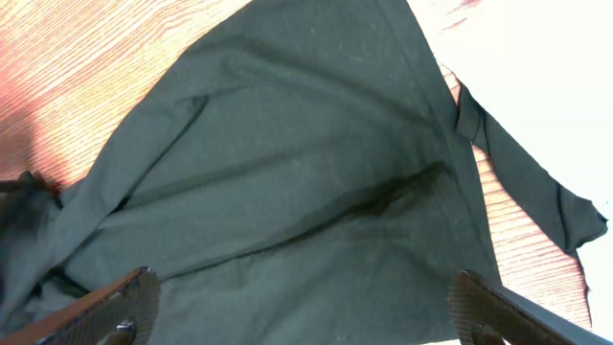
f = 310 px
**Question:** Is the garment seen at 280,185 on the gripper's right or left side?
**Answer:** From what I can see, left.

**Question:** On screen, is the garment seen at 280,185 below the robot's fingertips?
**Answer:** No.

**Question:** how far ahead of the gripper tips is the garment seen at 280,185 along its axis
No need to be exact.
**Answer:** Roughly 18 cm ahead of the tips.

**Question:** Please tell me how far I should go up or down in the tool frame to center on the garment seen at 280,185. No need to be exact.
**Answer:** It's 6 cm down.

